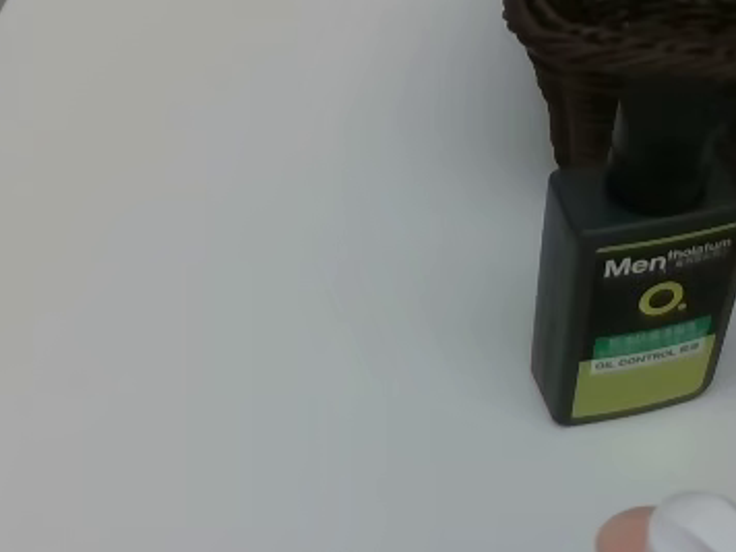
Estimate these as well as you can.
Estimate the distance between the camera and the point at (596, 224).
Answer:
About 39.8 centimetres.
How far from the camera would you say the point at (697, 414) is?
Answer:
About 47.1 centimetres.
So how far away from us is the point at (342, 493) in this picture?
Answer:
About 45.4 centimetres.
please estimate depth for the point at (608, 449)
Answer:
About 46.2 centimetres.
From where this photo was taken, how far away is the point at (263, 530)?
Answer:
About 44.5 centimetres.
Can you see whether the point at (307, 81) or the point at (393, 457) is farther from the camera?
Answer:
The point at (307, 81).
how far the point at (697, 414) from the point at (393, 457)
Answer:
About 11.8 centimetres.
